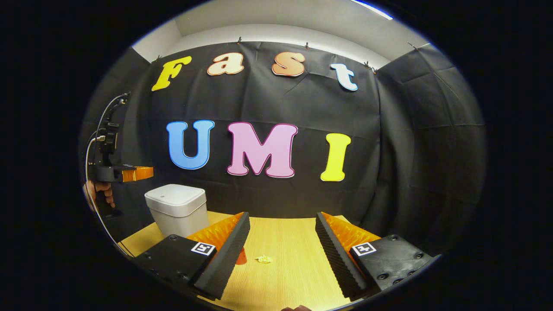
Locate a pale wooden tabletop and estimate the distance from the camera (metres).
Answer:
(293,242), 0.571 metres

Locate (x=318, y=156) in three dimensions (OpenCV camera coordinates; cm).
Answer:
(22.9, -2.2, 76.1)

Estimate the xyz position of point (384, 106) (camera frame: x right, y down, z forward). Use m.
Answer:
(0.829, -0.473, 0.768)

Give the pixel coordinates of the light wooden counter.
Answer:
(284, 276)

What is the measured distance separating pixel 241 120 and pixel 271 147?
0.753 feet

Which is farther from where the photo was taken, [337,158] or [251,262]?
[337,158]

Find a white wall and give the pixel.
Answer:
(276, 32)

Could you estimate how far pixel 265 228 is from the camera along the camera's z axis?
686 mm

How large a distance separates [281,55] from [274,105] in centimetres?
47.0

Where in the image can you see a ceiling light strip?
(372, 8)

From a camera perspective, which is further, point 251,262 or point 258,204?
point 258,204

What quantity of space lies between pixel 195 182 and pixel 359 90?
4.329 feet

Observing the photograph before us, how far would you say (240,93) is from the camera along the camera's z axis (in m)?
0.67

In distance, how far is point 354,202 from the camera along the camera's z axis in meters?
0.84

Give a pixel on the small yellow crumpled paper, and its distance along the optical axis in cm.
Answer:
(264, 258), 42.8 cm

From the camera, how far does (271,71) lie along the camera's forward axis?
69.0 centimetres

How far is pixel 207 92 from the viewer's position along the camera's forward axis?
0.64m

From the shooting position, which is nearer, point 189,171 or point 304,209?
point 189,171

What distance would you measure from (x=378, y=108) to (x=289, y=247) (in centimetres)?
121.0

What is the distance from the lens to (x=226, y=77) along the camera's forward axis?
642 mm

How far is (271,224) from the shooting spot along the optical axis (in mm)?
740

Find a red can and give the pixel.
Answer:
(241,257)

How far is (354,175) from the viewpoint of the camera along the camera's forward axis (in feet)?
2.67
